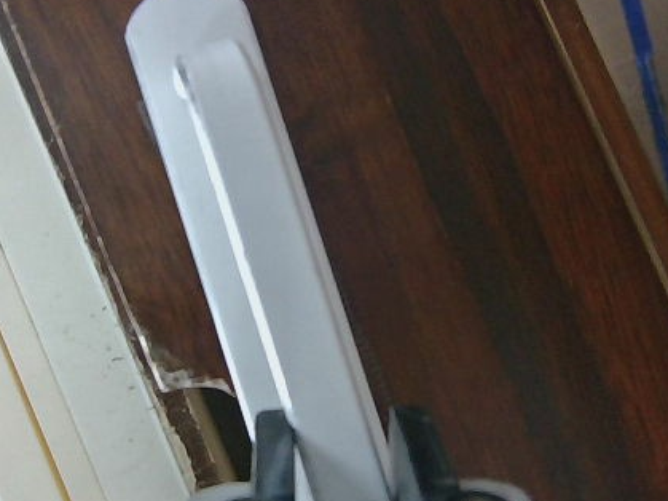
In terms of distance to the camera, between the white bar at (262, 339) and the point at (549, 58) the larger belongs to the point at (549, 58).
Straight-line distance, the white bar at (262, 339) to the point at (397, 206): two inches.
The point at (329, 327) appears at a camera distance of six inches.
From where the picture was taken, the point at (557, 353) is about eleven inches away.
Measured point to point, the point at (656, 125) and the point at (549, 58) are two inches apart.
